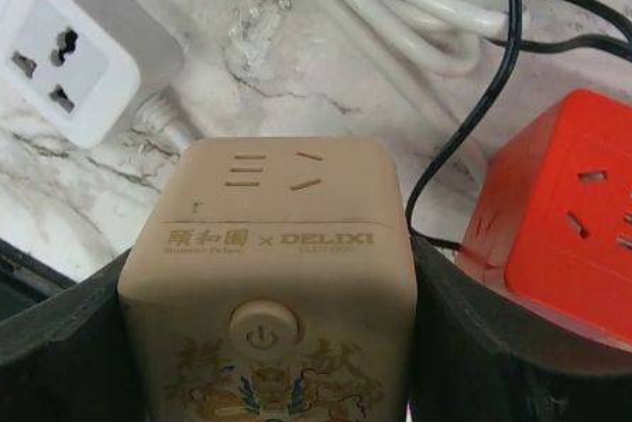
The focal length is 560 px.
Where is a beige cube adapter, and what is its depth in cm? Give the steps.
Pixel: (267, 287)
Edges: (122, 299), (415, 299)
Span in the image = 415 - 122 = 293 px
Real span: about 5.3 cm
Distance = focal length * real span / span in the image = 560 * 5.3 / 293 = 10.1 cm
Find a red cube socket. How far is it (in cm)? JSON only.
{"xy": [614, 219], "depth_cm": 14.5}
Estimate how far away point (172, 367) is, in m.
0.11
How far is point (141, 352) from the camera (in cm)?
10.4
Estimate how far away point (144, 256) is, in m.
0.10
